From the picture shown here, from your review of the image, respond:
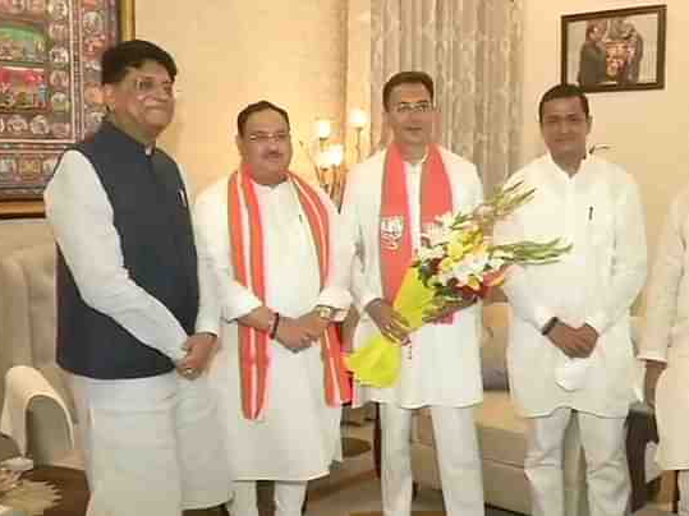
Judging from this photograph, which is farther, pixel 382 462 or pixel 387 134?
pixel 387 134

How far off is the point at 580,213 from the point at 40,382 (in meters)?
1.98

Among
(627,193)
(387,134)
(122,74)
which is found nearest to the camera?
(122,74)

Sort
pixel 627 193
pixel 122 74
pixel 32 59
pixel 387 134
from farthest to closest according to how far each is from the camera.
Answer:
1. pixel 387 134
2. pixel 32 59
3. pixel 627 193
4. pixel 122 74

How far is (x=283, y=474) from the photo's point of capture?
10.7ft

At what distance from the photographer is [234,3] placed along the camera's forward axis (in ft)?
16.7

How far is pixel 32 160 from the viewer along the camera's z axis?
4.12 meters

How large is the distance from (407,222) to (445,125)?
2.64 metres

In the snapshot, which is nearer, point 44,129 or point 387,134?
point 44,129

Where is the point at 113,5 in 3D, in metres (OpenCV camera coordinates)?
(-1.07, -1.17, 4.38)

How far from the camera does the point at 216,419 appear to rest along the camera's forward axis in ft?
9.87

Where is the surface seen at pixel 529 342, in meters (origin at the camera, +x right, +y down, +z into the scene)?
(0.63, 0.29, 3.21)

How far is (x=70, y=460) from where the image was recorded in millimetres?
3371

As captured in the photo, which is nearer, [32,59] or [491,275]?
[491,275]

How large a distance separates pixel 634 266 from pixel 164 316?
62.2 inches

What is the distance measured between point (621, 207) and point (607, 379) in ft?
1.91

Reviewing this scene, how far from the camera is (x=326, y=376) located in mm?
3331

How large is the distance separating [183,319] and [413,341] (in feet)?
2.81

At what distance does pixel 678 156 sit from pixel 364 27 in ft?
6.47

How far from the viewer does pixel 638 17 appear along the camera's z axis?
550 cm

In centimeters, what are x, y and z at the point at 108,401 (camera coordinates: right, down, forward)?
(-65, 39, 258)

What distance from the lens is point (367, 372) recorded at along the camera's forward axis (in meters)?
3.21

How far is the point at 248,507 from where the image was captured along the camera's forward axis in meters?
3.30
